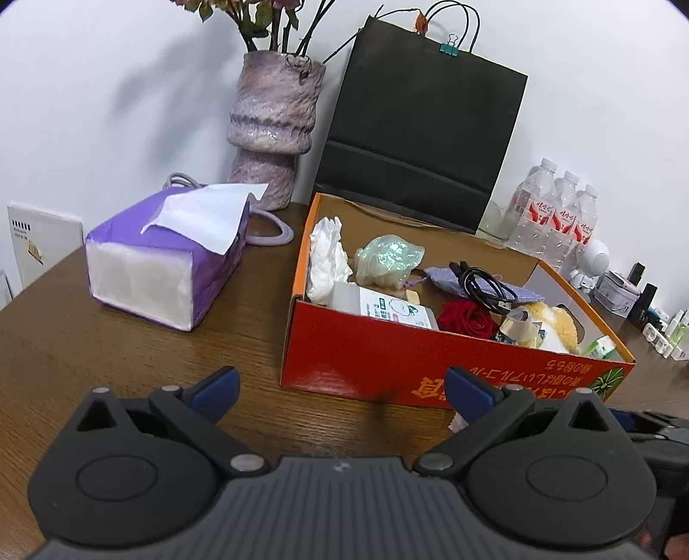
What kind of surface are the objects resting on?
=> A brown wooden tabletop
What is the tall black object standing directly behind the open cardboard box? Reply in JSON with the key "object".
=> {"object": "black paper bag"}
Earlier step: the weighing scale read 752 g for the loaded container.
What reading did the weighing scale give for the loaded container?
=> 752 g
what is distance of the purple tissue pack at column 168, row 259 to the camera
In m, please. Round it. Leave out the unit.
=> 0.19
Estimate how far from the lens the surface at column 548, row 154 is. In m, please. Round it. Leave out the unit.
=> 0.49
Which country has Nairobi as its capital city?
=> Kenya
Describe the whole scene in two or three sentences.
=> A brown wooden table stands against a white wall, holding an open red and orange cardboard box filled with assorted items, a purple pack of tissues and a tall vase of flowers. A black paper bag and some clear plastic bottles are behind the box, with more small items off to the right. A dark gripper is visible along the bottom of the view.
